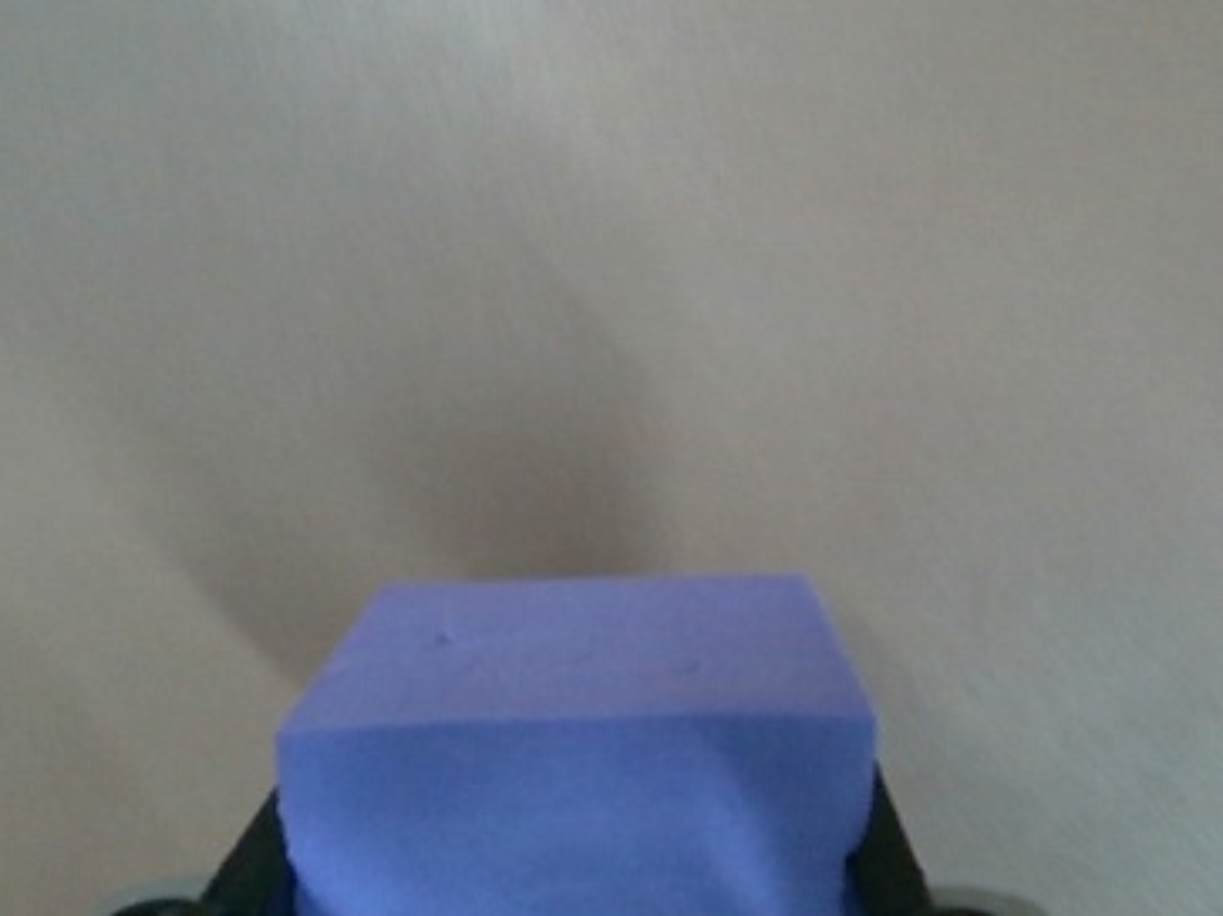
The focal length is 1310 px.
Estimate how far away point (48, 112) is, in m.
0.226
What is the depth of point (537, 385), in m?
0.231
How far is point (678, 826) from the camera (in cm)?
13.2
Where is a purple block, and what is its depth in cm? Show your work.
Pixel: (577, 799)
Endpoints: (298, 868), (843, 868)
Span in the image = 843 - 298 = 545 px
Actual span ~ 5.5 cm
Distance from the camera = focal length * actual span / span in the image = 1310 * 5.5 / 545 = 13.2 cm
